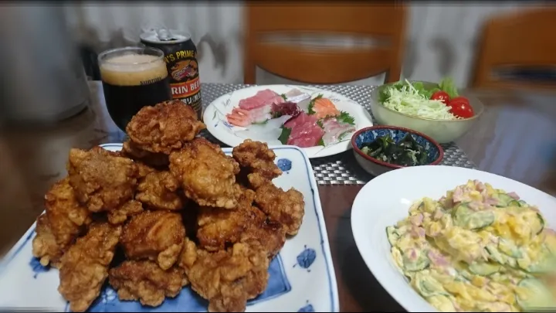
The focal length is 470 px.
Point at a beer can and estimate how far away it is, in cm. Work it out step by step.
Location: (178, 64)
Edges: (162, 29), (201, 117)
Apparent size = √((201 - 162)² + (117 - 29)²) = 96 px
Real size ≈ 12.6 cm
Distance from the camera = focal length × real size / apparent size = 470 × 12.6 / 96 = 61.7 cm
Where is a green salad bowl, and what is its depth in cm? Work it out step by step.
Location: (426, 124)
Edges: (371, 110), (473, 123)
Apparent size = √((473 - 371)² + (123 - 110)²) = 103 px
Real size ≈ 13.9 cm
Distance from the camera = focal length × real size / apparent size = 470 × 13.9 / 103 = 63.4 cm
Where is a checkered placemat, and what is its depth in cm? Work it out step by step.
Location: (342, 160)
Edges: (203, 102), (474, 167)
Apparent size = √((474 - 203)² + (167 - 102)²) = 279 px
Real size ≈ 36.3 cm
Distance from the camera = focal length × real size / apparent size = 470 × 36.3 / 279 = 61.2 cm
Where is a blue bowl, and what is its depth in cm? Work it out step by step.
Location: (396, 137)
Edges: (353, 147), (441, 147)
Apparent size = 441 - 353 = 88 px
Real size ≈ 11.1 cm
Distance from the camera = focal length × real size / apparent size = 470 × 11.1 / 88 = 59.3 cm
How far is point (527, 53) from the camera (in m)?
0.888
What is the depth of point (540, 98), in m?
0.801
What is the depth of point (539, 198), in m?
0.497
